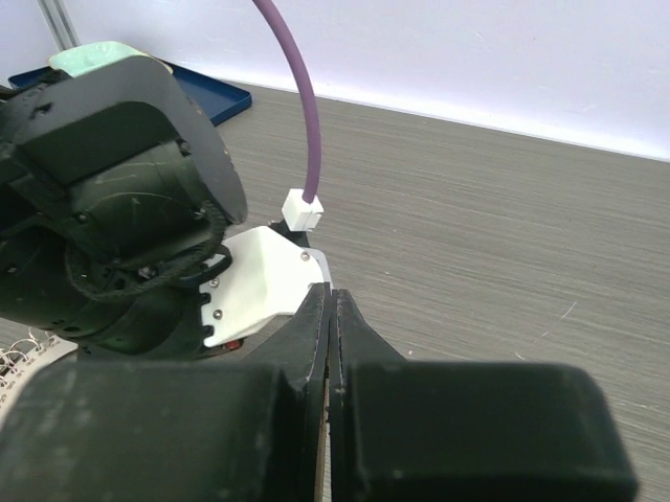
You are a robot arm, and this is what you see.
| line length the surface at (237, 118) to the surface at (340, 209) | 25 centimeters. |
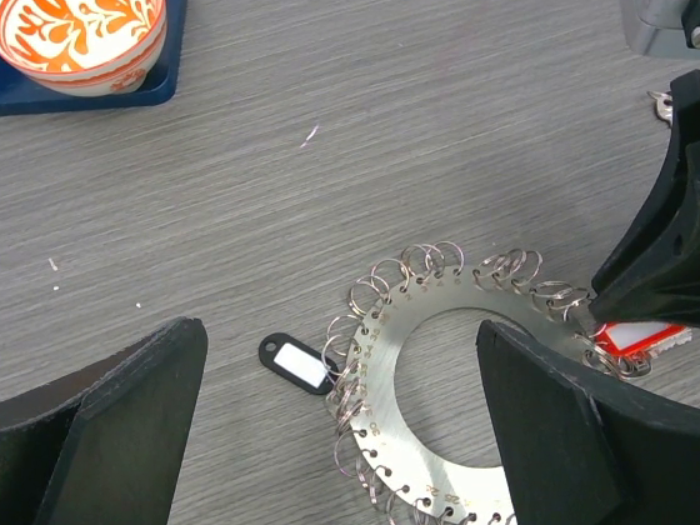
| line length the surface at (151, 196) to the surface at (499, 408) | 27 centimeters. |
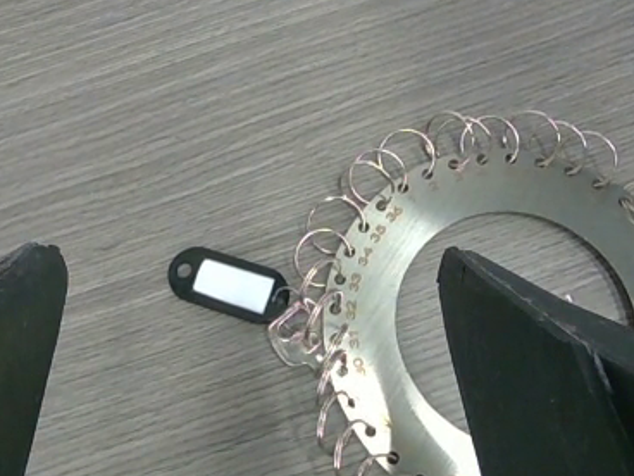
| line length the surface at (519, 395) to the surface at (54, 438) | 19 centimeters. |
